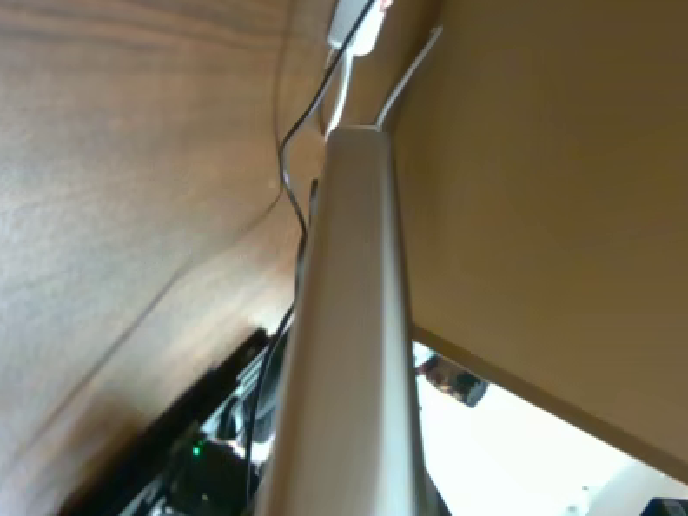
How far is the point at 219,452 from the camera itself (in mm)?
483

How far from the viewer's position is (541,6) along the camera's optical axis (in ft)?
2.421

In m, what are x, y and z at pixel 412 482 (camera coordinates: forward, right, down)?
(0.071, 0.009, 0.028)

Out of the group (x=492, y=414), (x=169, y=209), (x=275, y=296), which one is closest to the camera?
(x=169, y=209)

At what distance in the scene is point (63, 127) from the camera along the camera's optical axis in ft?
0.762

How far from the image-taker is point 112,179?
277mm

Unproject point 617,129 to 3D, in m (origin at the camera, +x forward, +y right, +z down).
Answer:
(0.743, 0.368, -0.173)

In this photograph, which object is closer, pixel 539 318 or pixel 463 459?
pixel 539 318

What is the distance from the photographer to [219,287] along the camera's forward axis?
1.554 ft

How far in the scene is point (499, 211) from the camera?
33.03 inches

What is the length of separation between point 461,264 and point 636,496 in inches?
90.74

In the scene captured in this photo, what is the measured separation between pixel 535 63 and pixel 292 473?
796mm

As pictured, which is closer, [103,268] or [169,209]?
[103,268]

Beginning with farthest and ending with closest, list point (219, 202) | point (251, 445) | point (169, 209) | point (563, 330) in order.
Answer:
point (563, 330) → point (251, 445) → point (219, 202) → point (169, 209)

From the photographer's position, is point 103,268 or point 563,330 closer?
point 103,268

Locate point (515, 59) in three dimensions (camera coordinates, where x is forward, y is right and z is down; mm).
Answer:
(770, 237, -274)

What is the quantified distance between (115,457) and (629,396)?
74.4 cm

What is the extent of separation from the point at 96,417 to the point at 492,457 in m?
2.649

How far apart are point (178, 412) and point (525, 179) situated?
56.9 centimetres

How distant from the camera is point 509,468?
269.8cm

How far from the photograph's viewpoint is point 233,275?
493 mm

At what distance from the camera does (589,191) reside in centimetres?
78.1

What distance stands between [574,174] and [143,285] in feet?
2.085
